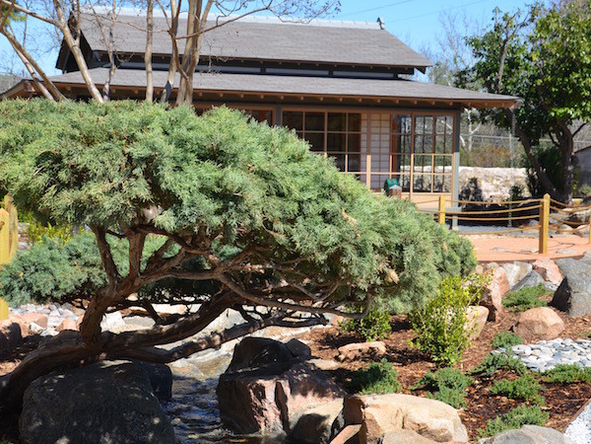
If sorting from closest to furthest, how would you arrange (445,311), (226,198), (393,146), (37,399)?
1. (226,198)
2. (37,399)
3. (445,311)
4. (393,146)

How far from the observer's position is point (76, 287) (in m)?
7.06

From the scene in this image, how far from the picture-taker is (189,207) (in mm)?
3853

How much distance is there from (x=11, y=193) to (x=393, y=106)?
17.4 meters

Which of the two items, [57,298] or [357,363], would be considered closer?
[57,298]

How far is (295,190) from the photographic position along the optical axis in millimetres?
4138

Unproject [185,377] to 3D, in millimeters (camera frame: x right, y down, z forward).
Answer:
(-1344, 1898, 9743)

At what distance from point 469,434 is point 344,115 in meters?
16.6

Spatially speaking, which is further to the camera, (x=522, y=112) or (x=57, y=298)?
(x=522, y=112)

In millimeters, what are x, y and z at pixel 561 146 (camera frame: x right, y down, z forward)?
(8110, -2285, 24610)

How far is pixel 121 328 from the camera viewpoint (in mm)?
10285

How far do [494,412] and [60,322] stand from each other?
17.7ft

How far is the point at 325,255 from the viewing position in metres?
4.47

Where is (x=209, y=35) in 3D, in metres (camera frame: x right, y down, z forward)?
(-2.17, -4.69, 20.49)

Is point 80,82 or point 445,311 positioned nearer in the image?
point 445,311

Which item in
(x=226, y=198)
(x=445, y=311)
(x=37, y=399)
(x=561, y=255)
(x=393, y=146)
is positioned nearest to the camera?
(x=226, y=198)

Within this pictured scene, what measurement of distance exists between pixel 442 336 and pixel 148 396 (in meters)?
3.76

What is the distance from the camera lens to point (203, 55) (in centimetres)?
1840

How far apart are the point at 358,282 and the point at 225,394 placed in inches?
155

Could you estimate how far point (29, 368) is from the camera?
6.81 metres

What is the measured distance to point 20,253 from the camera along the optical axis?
7.48 m

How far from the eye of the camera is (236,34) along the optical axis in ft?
66.6

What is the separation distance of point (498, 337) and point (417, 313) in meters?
1.11
